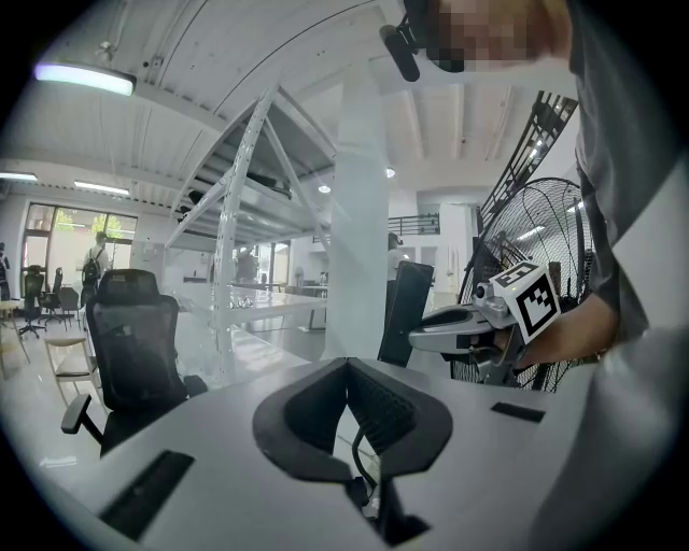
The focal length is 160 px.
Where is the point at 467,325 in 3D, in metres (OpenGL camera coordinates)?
(0.146, -0.059, -0.162)

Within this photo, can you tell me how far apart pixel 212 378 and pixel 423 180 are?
6.44 meters

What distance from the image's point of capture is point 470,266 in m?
0.30

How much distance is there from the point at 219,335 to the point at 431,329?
479 mm

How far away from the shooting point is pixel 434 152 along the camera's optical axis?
435.0 cm

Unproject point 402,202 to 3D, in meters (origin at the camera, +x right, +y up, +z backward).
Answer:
(1.879, 2.400, -4.904)

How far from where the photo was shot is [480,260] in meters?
0.28

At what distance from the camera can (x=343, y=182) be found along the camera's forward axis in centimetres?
71.4

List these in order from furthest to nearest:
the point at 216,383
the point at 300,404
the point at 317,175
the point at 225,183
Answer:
the point at 317,175
the point at 216,383
the point at 225,183
the point at 300,404

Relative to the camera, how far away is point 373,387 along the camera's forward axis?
0.08 metres

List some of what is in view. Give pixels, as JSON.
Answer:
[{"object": "dark cord", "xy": [362, 471]}]

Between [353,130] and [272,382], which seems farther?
[353,130]

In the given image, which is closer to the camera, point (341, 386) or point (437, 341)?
point (341, 386)

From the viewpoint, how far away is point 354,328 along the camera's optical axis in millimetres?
686

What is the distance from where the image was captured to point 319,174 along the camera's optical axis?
3.073 feet

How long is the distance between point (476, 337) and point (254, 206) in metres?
0.80

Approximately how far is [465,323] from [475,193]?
6.47m

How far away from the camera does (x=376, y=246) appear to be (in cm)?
69.7
